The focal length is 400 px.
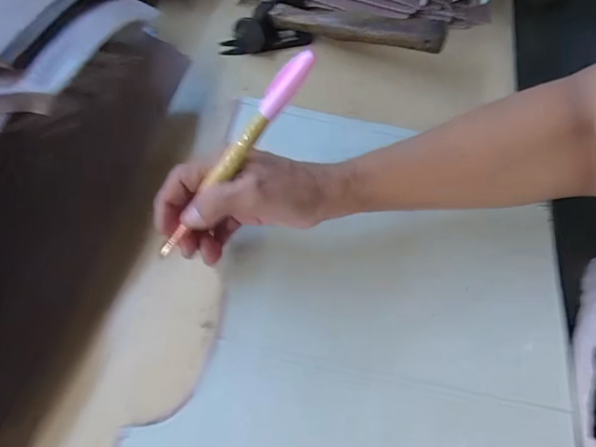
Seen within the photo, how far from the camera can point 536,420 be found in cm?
26.1

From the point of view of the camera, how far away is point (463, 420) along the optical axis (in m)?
0.263

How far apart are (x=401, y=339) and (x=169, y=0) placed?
17.30 inches

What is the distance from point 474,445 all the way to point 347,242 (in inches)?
6.18

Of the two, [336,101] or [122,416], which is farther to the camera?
[336,101]

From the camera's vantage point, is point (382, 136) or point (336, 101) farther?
point (336, 101)

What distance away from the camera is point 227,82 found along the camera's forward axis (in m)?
0.408

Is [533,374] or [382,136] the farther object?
[382,136]

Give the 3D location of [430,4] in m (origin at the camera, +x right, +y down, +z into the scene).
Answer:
(0.146, -0.241, 0.446)

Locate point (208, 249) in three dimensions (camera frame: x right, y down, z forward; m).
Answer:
(-0.062, 0.018, 0.281)

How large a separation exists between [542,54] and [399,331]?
80.45 inches

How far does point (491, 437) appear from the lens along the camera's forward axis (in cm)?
25.7

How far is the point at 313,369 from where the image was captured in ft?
0.909

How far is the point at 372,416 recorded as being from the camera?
0.870 ft

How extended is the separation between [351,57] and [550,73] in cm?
191.7

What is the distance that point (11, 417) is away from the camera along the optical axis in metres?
0.269

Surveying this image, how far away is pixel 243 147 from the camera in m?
0.241

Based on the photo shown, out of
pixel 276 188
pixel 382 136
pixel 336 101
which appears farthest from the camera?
pixel 336 101

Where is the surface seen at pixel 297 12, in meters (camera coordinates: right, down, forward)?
(0.000, -0.220, 0.423)

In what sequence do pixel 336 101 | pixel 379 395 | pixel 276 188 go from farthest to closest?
pixel 336 101
pixel 379 395
pixel 276 188

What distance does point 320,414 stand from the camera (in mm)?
266

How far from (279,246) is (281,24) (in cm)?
25.9

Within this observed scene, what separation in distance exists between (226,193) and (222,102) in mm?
191
